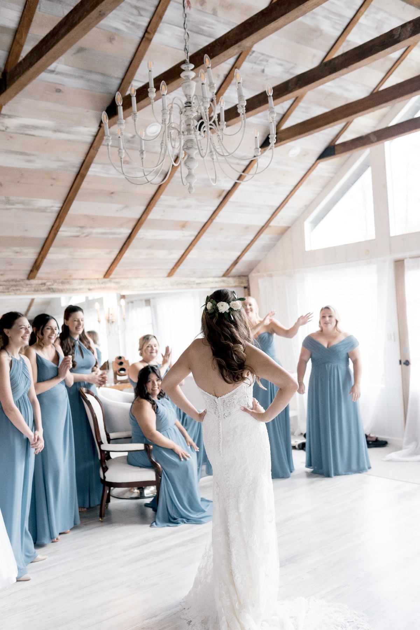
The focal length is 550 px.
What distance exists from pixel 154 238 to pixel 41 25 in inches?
102

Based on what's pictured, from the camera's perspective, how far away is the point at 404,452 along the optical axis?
553 centimetres

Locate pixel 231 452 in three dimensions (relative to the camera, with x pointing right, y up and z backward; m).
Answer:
(0.10, -0.63, -2.55)

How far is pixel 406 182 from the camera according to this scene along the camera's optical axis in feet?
19.8

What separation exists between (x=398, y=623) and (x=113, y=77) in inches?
164

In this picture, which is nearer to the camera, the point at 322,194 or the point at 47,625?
the point at 47,625

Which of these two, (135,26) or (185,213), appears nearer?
(135,26)

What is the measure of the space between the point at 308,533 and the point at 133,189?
3.46m

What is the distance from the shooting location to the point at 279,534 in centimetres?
370

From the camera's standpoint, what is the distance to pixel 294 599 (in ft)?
9.18

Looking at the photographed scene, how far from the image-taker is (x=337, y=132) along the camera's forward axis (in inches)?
240

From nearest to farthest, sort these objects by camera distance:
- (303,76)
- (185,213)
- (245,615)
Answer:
1. (245,615)
2. (303,76)
3. (185,213)

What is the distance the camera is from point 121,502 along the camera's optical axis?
4.67m

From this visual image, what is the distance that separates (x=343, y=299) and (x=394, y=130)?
196 cm

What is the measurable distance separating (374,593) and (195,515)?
1584 mm

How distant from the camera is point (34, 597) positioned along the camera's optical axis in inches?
119

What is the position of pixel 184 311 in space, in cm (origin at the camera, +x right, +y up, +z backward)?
(-33, 5, -730)

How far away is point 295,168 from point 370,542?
4.15m

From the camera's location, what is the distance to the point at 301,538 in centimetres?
362

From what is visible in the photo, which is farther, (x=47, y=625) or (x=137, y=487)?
(x=137, y=487)

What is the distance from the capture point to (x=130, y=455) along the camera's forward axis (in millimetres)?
4258

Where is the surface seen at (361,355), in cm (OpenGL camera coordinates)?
(178, -47, -649)

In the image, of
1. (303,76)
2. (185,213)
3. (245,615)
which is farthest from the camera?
(185,213)
